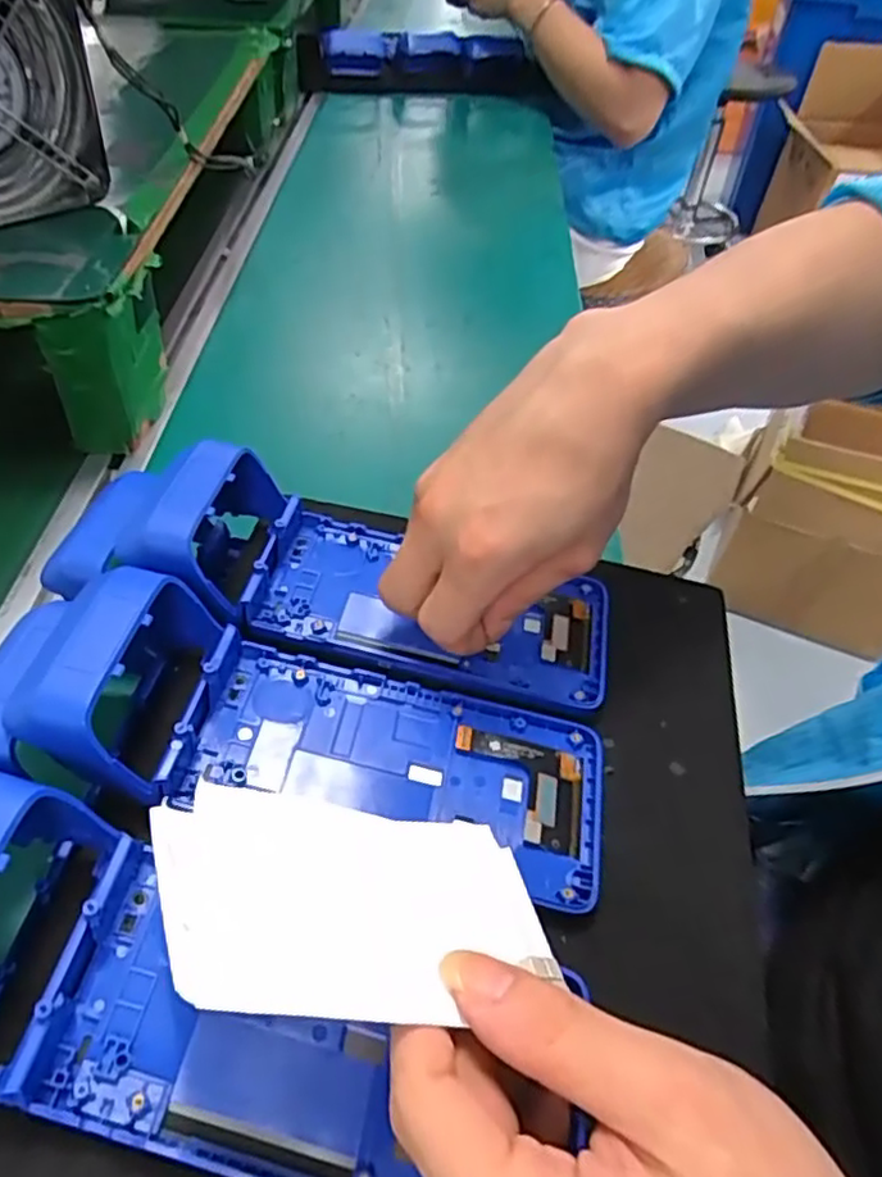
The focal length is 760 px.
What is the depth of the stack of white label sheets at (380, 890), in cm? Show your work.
Endpoints: (159, 895), (541, 924)
Physical span ≈ 10.9 cm
Span in the image = √((541 − 159)² + (924 − 895)²) = 383 px
Distance = focal length × physical span / span in the image = 760 × 10.9 / 383 = 21.6 cm
